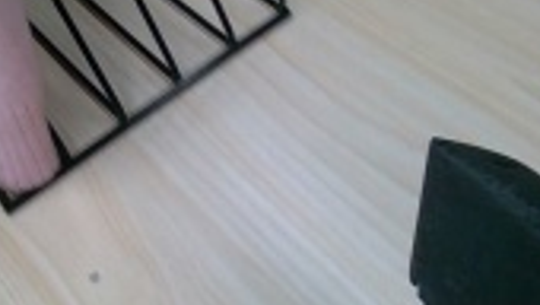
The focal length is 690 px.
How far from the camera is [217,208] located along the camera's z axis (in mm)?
278

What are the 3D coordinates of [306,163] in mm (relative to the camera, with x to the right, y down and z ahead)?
(13, 4, 289)

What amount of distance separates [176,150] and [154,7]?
0.09 metres

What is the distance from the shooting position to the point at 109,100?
297mm

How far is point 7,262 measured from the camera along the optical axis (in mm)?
267

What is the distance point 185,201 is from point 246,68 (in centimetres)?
7.4

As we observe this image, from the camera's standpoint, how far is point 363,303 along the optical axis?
255mm

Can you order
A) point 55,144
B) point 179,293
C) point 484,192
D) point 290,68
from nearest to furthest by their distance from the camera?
1. point 484,192
2. point 179,293
3. point 55,144
4. point 290,68

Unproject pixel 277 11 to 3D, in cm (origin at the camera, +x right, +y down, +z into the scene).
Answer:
(0.3, -6.8, 33.6)

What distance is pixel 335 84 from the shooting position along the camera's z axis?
31.1cm

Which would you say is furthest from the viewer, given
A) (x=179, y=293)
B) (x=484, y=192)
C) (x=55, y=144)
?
(x=55, y=144)

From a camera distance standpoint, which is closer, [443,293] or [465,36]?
[443,293]

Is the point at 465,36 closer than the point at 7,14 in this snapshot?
No

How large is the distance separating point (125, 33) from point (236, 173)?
0.320 ft

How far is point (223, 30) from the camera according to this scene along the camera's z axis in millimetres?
333

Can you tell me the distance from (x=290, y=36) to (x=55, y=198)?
0.13 meters

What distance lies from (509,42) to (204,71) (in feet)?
0.43

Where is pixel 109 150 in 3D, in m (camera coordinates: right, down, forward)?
(-0.070, -0.001, 0.296)

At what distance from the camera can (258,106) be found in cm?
30.6

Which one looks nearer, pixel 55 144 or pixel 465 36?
pixel 55 144

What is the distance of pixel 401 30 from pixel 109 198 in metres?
0.15

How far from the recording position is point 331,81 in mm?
312

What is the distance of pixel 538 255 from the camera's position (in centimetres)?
8.1
